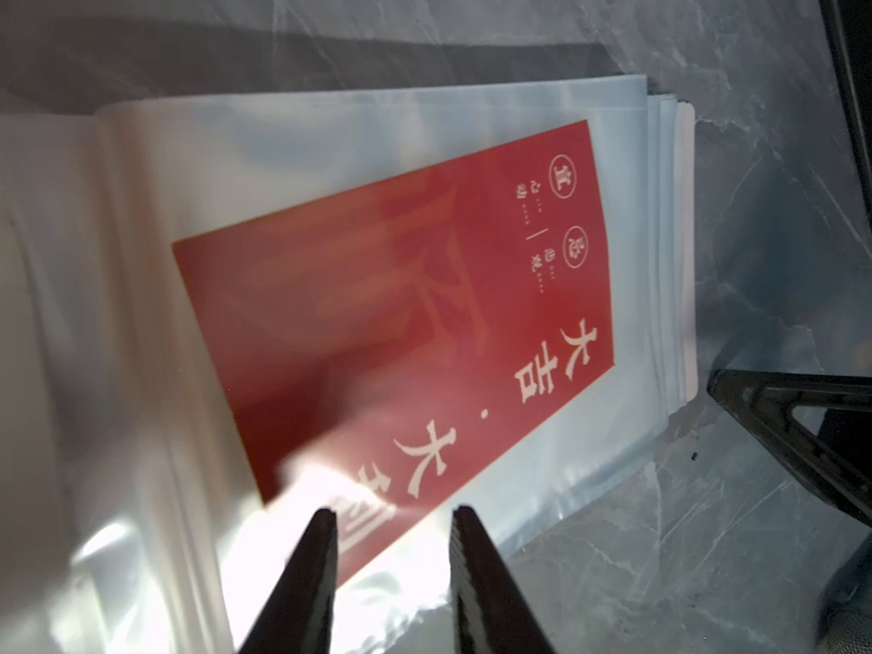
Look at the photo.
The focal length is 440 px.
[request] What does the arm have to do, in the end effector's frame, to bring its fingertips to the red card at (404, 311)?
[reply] right 0.1 inches, up 1.0 inches, forward 1.7 inches
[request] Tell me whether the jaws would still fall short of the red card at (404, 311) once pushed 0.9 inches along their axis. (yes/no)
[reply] yes
